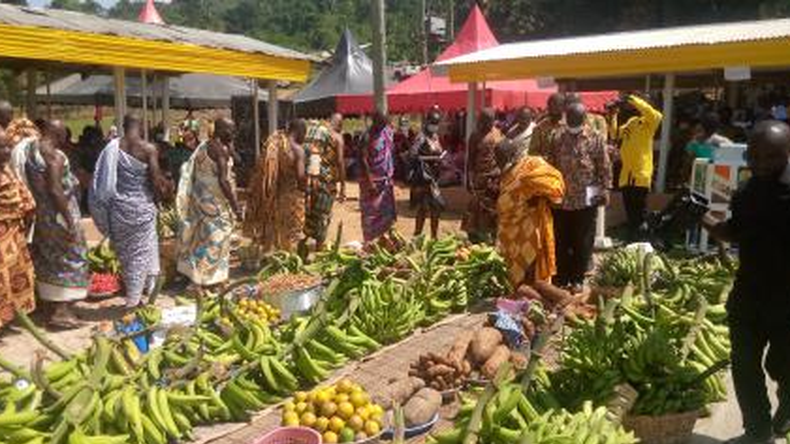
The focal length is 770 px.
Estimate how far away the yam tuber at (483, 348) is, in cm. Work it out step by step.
Edge pixels: (497, 329), (470, 359)
Physical size ≈ 26.2 cm
Apparent size = √((497 − 470)² + (359 − 329)²) = 40 px
Depth = focal length × physical size ÷ apparent size = 770 × 26.2 ÷ 40 = 504.4 cm
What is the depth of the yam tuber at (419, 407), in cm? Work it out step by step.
Edge pixels: (439, 392), (405, 426)
Physical size ≈ 27.3 cm
Apparent size = √((439 − 405)² + (426 − 392)²) = 48 px
Depth = focal length × physical size ÷ apparent size = 770 × 27.3 ÷ 48 = 437.9 cm
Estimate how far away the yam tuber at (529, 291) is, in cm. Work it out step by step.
Edge pixels: (515, 291), (543, 298)
Physical size ≈ 22.6 cm
Apparent size = √((543 − 515)² + (298 − 291)²) = 29 px
Depth = focal length × physical size ÷ apparent size = 770 × 22.6 ÷ 29 = 600.1 cm
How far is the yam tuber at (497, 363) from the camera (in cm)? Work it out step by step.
Edge pixels: (508, 347), (483, 376)
Physical size ≈ 24.1 cm
Apparent size = √((508 − 483)² + (376 − 347)²) = 38 px
Depth = focal length × physical size ÷ apparent size = 770 × 24.1 ÷ 38 = 488.3 cm
